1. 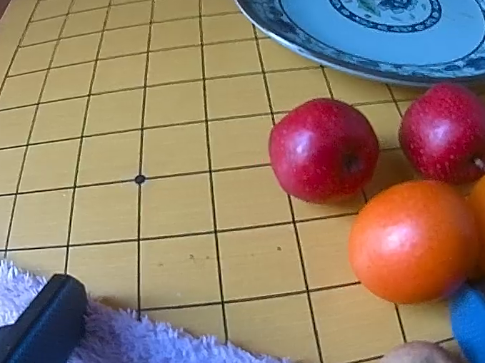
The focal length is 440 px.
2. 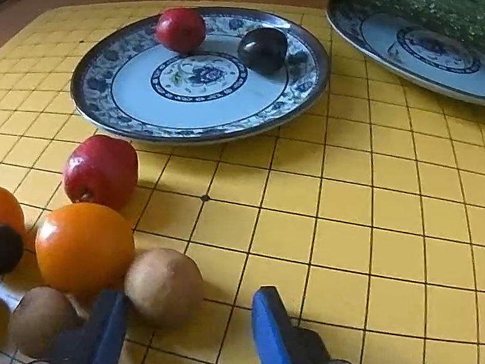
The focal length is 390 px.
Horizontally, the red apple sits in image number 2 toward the left.
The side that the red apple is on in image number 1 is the right.
